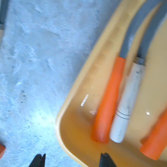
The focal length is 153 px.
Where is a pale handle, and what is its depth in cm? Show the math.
Location: (127, 102)
Edge pixels: (114, 141), (141, 58)
Size in pixels = √((141 − 114)² + (141 − 58)²) = 87 px
True size ≈ 13.4 cm
Distance from the camera = focal length × true size ÷ size in pixels = 153 × 13.4 ÷ 87 = 23.6 cm
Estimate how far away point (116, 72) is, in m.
0.247
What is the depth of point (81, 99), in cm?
27.9
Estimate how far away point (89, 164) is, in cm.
23.2
